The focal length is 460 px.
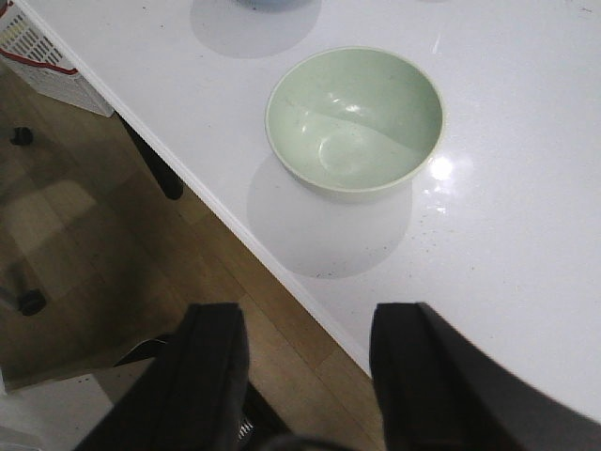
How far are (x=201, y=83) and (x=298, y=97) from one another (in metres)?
0.120

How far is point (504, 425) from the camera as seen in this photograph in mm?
68

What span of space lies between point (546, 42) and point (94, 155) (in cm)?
127.8

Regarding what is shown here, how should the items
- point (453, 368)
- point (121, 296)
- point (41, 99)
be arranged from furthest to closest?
point (41, 99)
point (121, 296)
point (453, 368)

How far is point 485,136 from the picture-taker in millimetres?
400

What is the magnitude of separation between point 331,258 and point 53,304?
1.086 meters

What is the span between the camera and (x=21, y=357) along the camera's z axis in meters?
1.150

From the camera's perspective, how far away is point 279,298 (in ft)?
3.773

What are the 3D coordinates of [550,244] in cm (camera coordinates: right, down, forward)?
(19.3, 2.3, 35.5)

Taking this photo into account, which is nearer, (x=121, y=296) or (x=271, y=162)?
(x=271, y=162)

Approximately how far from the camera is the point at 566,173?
14.97 inches

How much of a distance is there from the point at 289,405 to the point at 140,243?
1.891 feet

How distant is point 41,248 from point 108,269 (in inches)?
8.33

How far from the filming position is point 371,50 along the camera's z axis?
1.199 ft

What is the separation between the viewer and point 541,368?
1.045ft

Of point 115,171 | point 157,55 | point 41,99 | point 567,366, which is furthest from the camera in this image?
point 41,99

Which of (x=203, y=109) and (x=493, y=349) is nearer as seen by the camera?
(x=493, y=349)

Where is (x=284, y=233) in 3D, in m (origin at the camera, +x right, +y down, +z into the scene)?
(-0.011, 0.015, 0.374)

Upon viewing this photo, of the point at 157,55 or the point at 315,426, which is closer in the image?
the point at 157,55

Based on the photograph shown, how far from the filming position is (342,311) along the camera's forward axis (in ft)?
1.129

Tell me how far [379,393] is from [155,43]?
0.458 meters

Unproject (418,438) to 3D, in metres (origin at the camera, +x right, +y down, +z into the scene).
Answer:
(0.019, 0.035, 0.072)

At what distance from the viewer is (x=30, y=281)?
4.065ft
